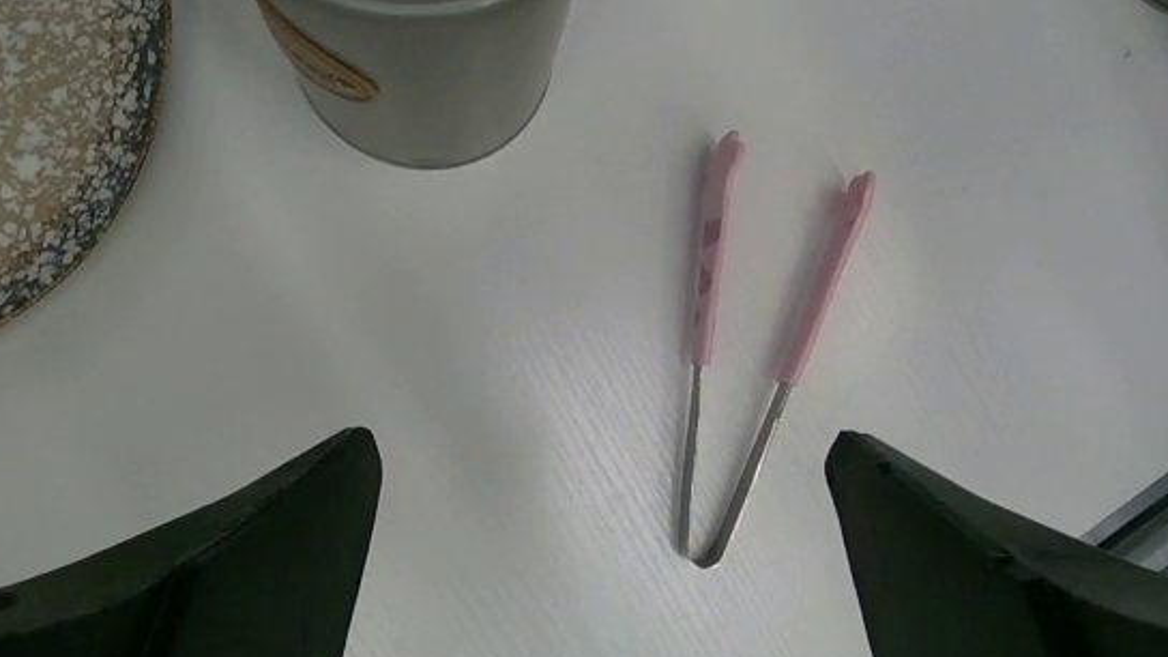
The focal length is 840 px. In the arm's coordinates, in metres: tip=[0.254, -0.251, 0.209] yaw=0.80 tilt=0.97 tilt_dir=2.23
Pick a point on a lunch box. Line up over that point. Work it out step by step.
Lunch box: at (436, 41)
Where the gripper would land: (514, 437)
Offset right in the image ≈ -0.034 m
Offset up in the image ≈ 0.107 m
Image right, in the arm's axes = (cos(yaw), sin(yaw)) = (cos(0.80), sin(0.80)) = (0.697, 0.717)
Image up, in the arm's axes = (-sin(yaw), cos(yaw)) = (-0.717, 0.697)
Move = offset right × image right + offset up × image up = -0.034 × (0.697, 0.717) + 0.107 × (-0.717, 0.697) = (-0.100, 0.050) m
Target = tip + move = (0.254, -0.251) + (-0.100, 0.050) = (0.154, -0.201) m
Length of the move = √((-0.100)² + 0.050²) = 0.112 m
Lined up to begin with (within 0.02 m)? 0.112 ≥ 0.02, so no
